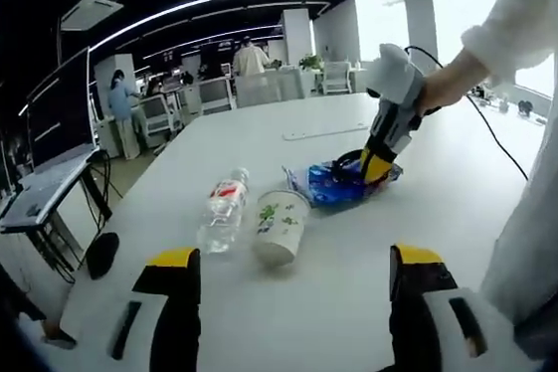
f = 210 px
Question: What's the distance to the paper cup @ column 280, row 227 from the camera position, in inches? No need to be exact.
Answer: Estimated at 9 in.

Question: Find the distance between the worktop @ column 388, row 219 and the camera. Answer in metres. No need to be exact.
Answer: The worktop @ column 388, row 219 sits about 0.28 m away.

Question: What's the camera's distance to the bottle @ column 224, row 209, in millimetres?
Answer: Maybe 279 mm.

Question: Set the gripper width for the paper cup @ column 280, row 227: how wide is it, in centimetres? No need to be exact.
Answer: 6 cm

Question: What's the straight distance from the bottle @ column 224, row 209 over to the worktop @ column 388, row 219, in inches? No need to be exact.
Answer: Roughly 9 in in a straight line.

